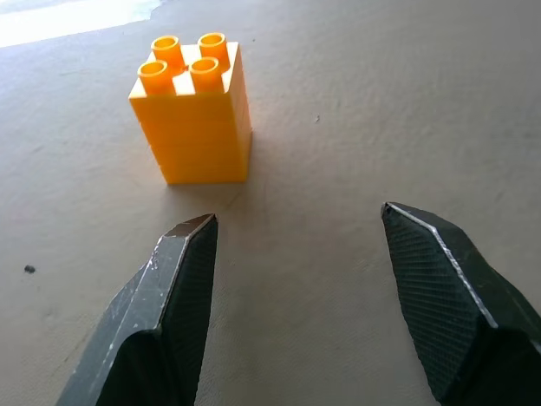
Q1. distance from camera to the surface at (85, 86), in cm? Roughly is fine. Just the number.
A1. 20

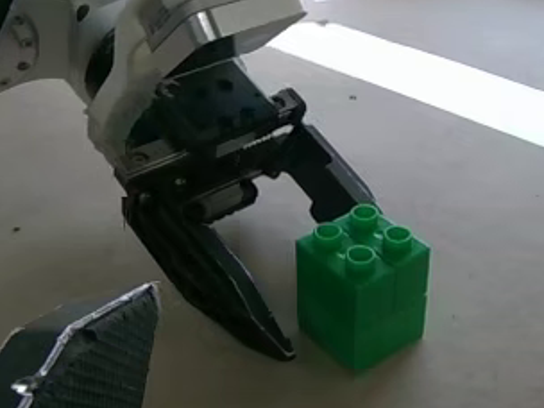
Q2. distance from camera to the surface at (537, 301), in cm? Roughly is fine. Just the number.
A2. 24

